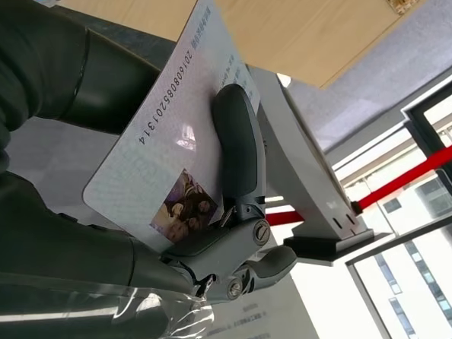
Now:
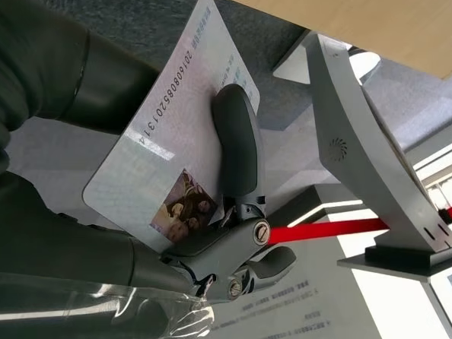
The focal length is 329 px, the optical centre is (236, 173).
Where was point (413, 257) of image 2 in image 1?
[322, 245]
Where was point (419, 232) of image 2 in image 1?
[328, 222]
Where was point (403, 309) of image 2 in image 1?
[333, 295]
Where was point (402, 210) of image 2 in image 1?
[314, 203]
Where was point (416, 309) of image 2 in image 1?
[344, 294]
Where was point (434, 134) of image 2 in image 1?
[357, 132]
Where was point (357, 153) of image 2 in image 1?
[276, 152]
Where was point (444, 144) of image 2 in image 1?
[365, 142]
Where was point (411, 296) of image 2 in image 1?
[340, 282]
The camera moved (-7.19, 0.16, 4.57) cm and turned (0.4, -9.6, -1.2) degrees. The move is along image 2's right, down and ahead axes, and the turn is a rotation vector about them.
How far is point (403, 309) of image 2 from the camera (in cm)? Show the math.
Same point in image 1: (333, 295)
Lens distortion: small
With the camera's turn undone = (333, 295) rotated by (-0.4, 9.6, 1.2) degrees = (394, 309)
Parallax in x = 394 − 403 = -9 px, too small to triangulate
Estimated depth ≈ 290.7 cm
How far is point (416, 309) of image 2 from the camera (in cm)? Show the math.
Same point in image 1: (344, 294)
Lens distortion: small
With the camera's turn undone = (344, 294) rotated by (-0.4, 9.6, 1.2) degrees = (407, 309)
Parallax in x = 407 − 416 = -9 px, too small to triangulate
Estimated depth ≈ 300.5 cm
